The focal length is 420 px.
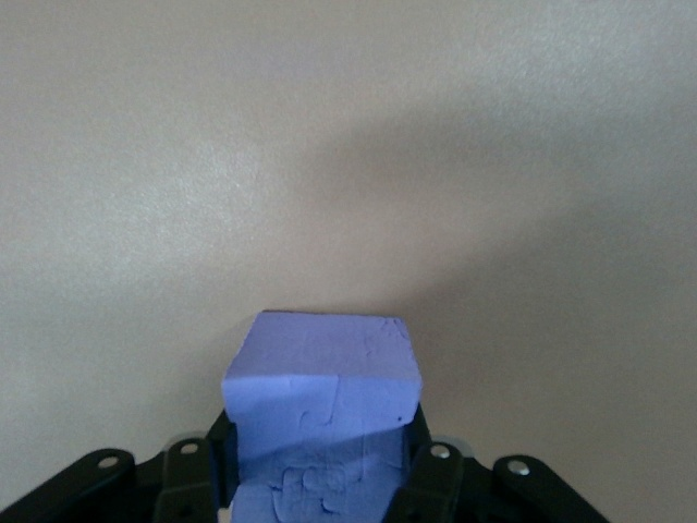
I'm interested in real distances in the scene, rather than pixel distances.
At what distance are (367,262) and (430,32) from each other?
0.093 meters

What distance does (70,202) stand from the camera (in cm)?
17.5

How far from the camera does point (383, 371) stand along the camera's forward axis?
133mm

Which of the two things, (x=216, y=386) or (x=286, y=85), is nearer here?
(x=286, y=85)

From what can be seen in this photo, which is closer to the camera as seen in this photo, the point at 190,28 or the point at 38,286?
the point at 190,28

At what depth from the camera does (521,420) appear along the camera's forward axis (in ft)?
0.643

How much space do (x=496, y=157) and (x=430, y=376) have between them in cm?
9.9

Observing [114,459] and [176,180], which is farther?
[176,180]

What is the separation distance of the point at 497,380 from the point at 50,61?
22.9 cm

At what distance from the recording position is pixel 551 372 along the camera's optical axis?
191mm

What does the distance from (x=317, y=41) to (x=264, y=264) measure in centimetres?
9.1

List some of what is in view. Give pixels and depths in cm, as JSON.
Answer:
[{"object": "purple block", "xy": [322, 393], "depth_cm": 12.7}]

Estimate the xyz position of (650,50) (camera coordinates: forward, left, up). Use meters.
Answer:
(0.163, -0.116, 0.084)

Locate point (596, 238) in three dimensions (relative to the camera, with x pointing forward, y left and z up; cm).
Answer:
(17.8, -10.4, 1.2)

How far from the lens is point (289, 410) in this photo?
127 mm

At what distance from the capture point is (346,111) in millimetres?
168

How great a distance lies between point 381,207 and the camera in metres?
0.176

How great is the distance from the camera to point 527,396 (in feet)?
0.635
